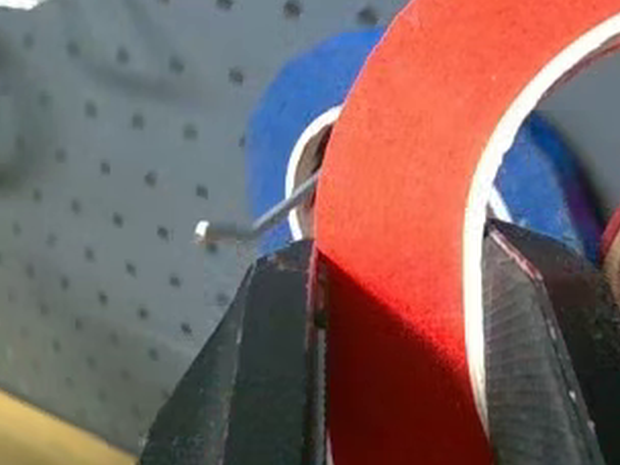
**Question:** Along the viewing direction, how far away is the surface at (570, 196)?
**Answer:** 20.0 centimeters.

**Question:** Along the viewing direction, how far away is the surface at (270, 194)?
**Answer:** 26.3 centimeters.

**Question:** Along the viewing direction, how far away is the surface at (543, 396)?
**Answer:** 7.0 centimeters.

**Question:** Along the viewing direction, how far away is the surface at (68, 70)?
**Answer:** 30.1 centimeters.

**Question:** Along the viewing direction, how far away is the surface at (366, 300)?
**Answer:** 9.3 centimeters.

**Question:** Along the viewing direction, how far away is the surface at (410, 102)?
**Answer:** 9.7 centimeters.

